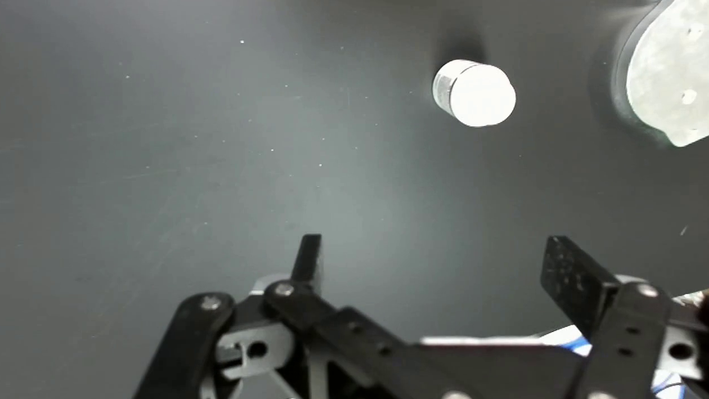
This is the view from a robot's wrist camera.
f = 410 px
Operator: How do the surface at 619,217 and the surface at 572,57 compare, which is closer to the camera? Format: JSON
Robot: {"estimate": "surface at 572,57"}
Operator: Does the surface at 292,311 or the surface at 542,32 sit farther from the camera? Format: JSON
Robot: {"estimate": "surface at 542,32"}
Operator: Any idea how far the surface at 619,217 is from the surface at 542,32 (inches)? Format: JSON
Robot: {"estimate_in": 10.7}
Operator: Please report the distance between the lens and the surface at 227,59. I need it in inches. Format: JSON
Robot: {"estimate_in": 16.8}
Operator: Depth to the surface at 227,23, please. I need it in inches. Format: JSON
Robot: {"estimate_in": 16.3}
